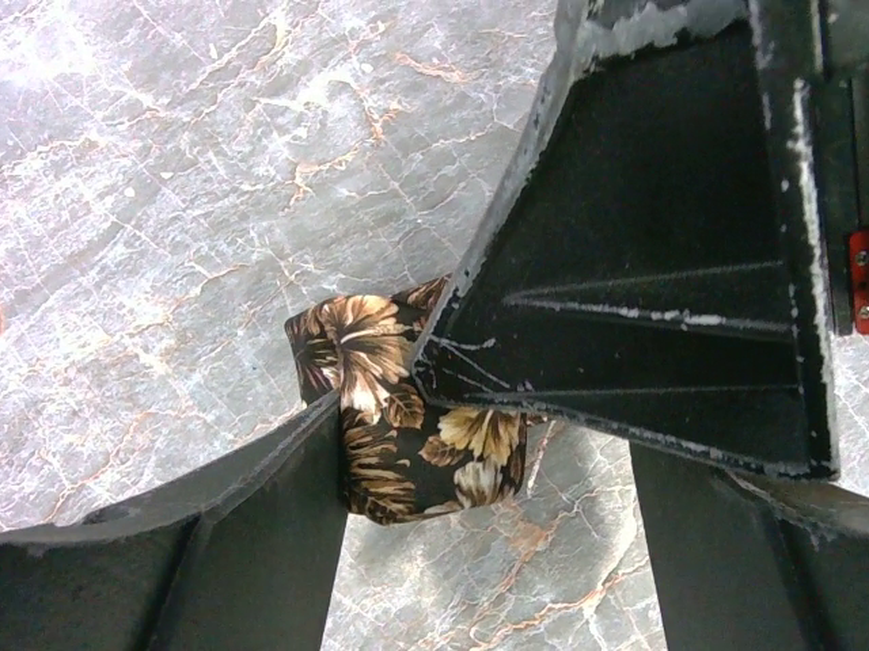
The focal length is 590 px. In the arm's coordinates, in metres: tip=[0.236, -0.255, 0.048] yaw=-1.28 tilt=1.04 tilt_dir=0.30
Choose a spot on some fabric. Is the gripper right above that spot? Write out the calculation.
Fabric: pixel (433, 457)
Where the gripper would land: (493, 400)
Gap right in the image ≈ -0.013 m
Gap up in the image ≈ -0.013 m
Image right, in the arm's axes = (cos(yaw), sin(yaw)) = (cos(-1.28), sin(-1.28)) = (0.287, -0.958)
Image up, in the arm's axes = (-sin(yaw), cos(yaw)) = (0.958, 0.287)
Move = gap right × image right + gap up × image up = -0.013 × (0.287, -0.958) + (-0.013) × (0.958, 0.287) = (-0.016, 0.009) m
Goal = tip + move = (0.236, -0.255) + (-0.016, 0.009) = (0.220, -0.246) m
Length of the move = √((-0.016)² + 0.009²) = 0.018 m
Lined up (within 0.02 m)? 0.018 < 0.02, so yes
